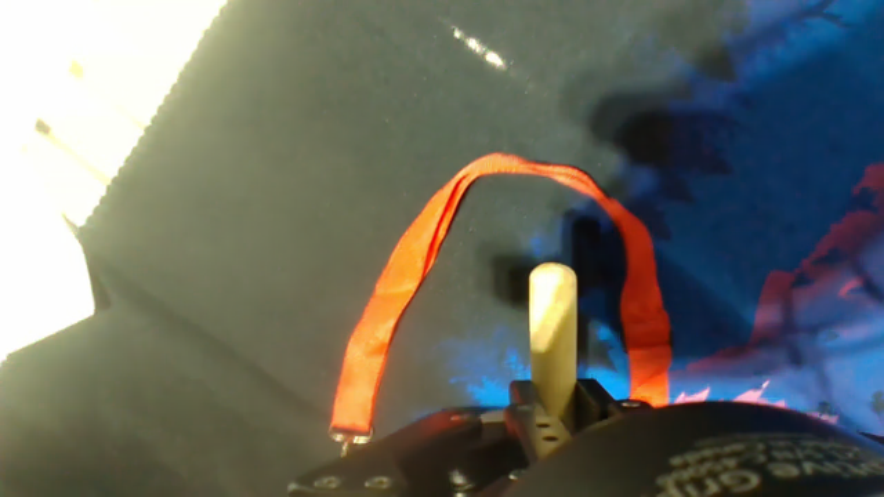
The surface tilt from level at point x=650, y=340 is 9°.
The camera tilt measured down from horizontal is 74°.
